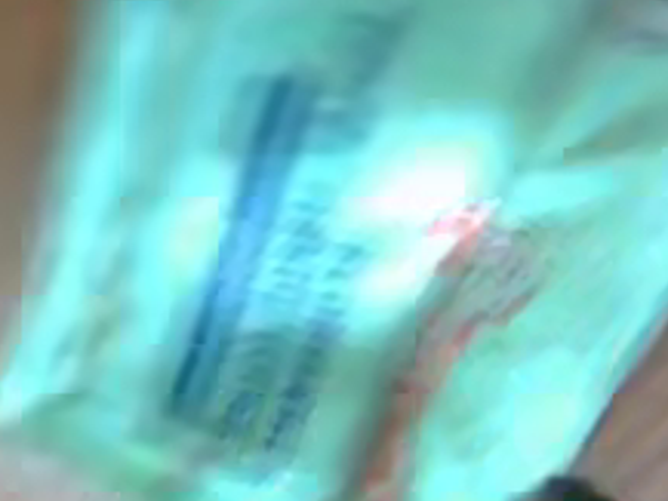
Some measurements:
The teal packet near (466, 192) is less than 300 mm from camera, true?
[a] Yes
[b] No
a
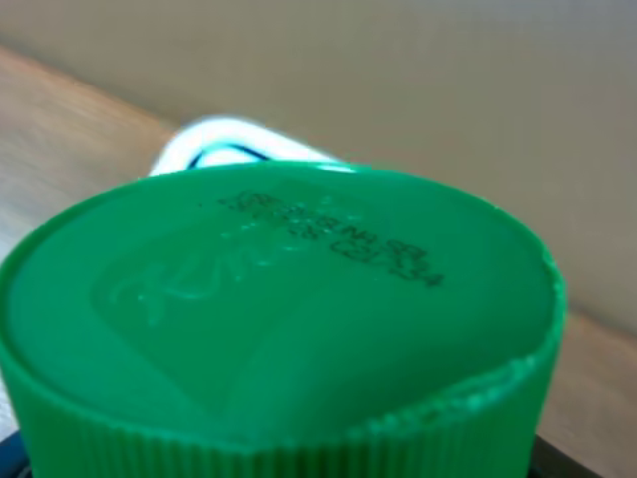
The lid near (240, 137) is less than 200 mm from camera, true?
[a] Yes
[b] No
a
